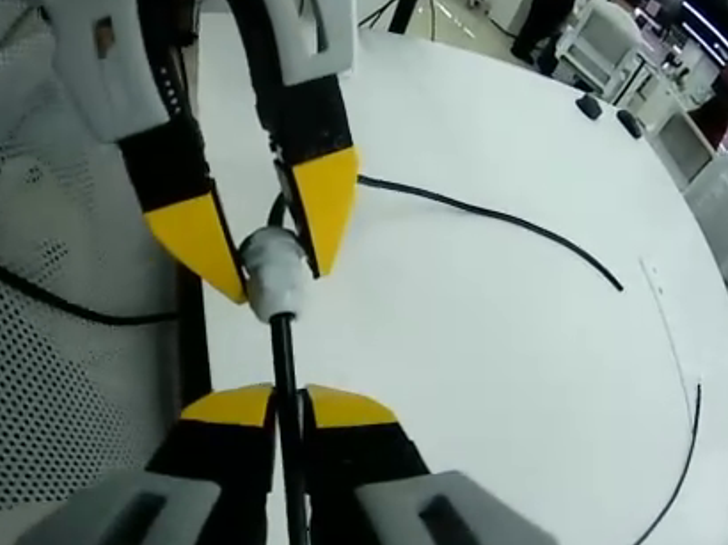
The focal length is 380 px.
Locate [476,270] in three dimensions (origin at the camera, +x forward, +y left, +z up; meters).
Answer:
(0.312, -0.097, 0.000)

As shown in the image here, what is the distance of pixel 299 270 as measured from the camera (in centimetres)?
11.5

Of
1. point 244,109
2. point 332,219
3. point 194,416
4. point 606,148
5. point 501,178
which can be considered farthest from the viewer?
point 606,148

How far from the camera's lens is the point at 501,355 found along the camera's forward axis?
28.1 centimetres

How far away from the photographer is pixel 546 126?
1.732ft

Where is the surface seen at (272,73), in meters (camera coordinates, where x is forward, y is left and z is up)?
(0.087, 0.023, 0.052)

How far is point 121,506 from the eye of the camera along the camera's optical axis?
4.4cm

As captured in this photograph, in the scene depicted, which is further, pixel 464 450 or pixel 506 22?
pixel 506 22

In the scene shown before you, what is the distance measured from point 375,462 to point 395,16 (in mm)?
766

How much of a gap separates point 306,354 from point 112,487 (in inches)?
7.04

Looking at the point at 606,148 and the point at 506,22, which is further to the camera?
the point at 506,22

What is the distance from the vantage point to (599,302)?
0.364 m

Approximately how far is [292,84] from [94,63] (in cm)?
5.2

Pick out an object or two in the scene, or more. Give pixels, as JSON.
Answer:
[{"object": "black cable", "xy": [281, 343]}]

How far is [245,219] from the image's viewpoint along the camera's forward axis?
0.837 ft

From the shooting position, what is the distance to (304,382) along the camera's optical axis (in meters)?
0.218

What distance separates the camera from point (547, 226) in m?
0.387

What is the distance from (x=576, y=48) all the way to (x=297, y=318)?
8.802 feet
